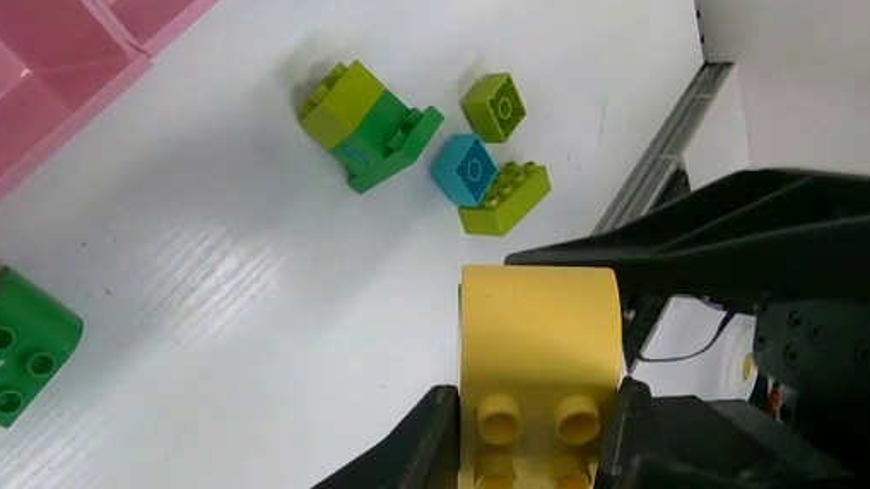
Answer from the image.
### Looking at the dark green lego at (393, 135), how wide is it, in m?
The dark green lego at (393, 135): about 0.032 metres.

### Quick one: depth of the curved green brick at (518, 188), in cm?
Somewhere near 43.9 centimetres.

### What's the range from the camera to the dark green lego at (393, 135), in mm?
Around 330 millimetres.

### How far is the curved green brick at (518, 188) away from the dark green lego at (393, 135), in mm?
Estimated: 126 millimetres.

